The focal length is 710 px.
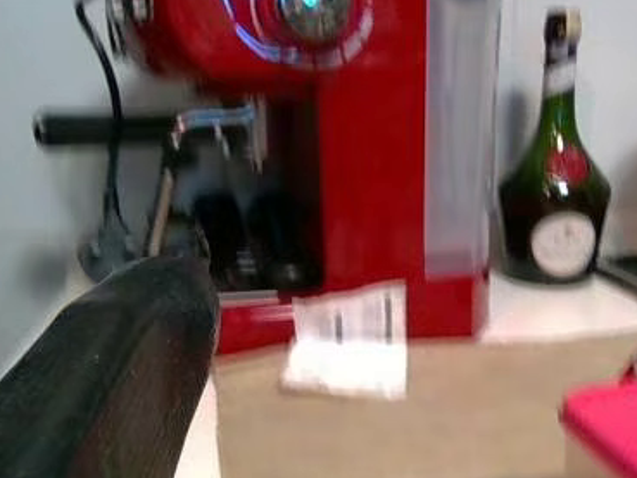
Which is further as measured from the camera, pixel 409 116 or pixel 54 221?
pixel 54 221

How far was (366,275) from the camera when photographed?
46.0cm

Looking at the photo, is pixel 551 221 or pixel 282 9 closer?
pixel 282 9

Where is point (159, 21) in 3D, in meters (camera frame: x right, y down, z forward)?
(-0.095, -0.131, 0.423)

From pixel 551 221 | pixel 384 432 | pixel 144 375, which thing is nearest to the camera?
pixel 144 375

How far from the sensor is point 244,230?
1.880 ft

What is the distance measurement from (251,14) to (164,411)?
0.367 m

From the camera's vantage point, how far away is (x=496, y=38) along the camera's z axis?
460mm

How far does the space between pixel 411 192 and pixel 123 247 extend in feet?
0.647

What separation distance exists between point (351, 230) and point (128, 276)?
14.64 inches

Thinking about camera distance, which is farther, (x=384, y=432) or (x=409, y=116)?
(x=409, y=116)

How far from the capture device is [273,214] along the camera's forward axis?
551mm

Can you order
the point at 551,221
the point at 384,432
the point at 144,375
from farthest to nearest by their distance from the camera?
the point at 551,221
the point at 384,432
the point at 144,375

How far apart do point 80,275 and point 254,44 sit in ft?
1.106

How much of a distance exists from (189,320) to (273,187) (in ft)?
1.543

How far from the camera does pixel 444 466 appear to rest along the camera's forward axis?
32.7cm

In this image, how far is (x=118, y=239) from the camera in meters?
0.486

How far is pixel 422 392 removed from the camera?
1.333 feet

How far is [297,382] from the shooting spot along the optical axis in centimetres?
41.1

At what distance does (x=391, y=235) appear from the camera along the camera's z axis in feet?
1.500

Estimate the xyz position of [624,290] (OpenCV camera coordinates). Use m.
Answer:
(0.268, 0.046, 0.594)

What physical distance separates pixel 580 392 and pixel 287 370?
8.22 inches

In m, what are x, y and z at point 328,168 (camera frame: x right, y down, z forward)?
(0.007, -0.045, 0.447)
